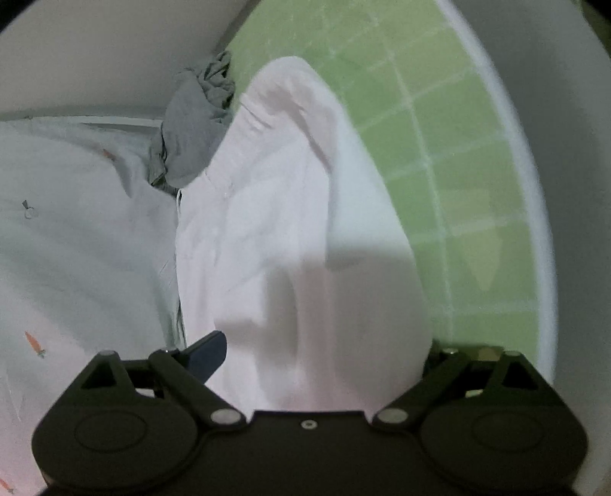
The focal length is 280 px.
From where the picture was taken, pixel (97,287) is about 0.50m away.
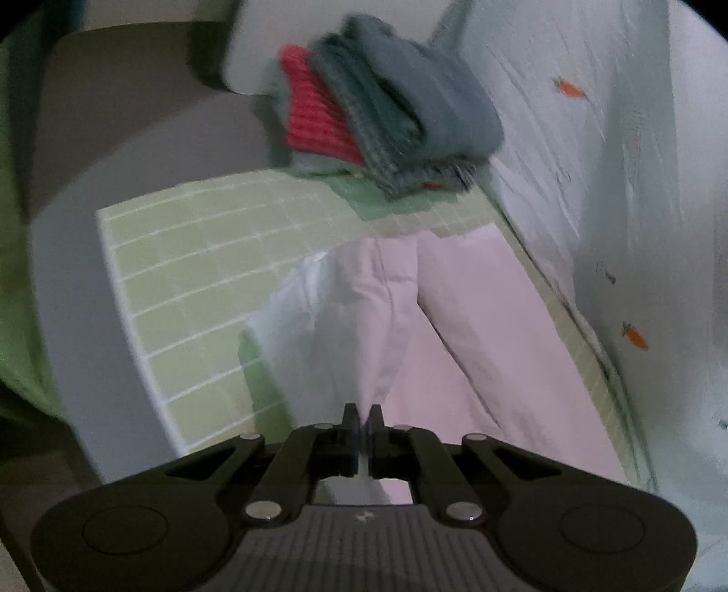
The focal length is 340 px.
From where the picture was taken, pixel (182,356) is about 0.24m away.
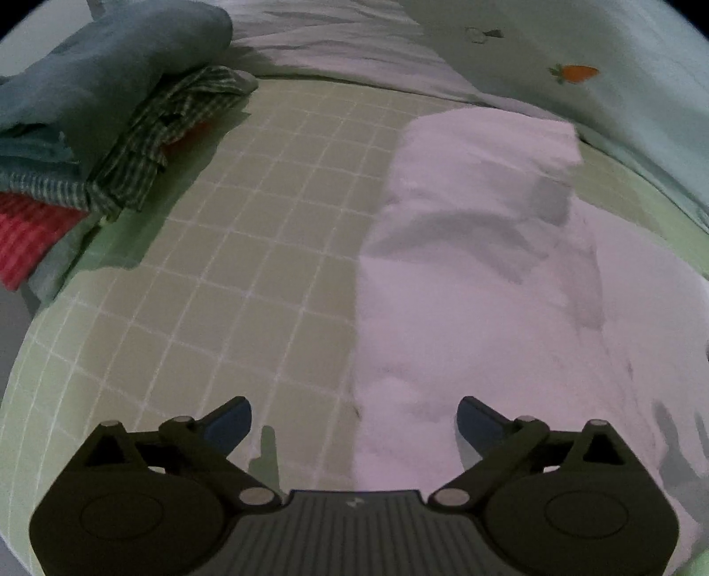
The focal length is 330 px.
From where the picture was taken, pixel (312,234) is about 0.23m away.
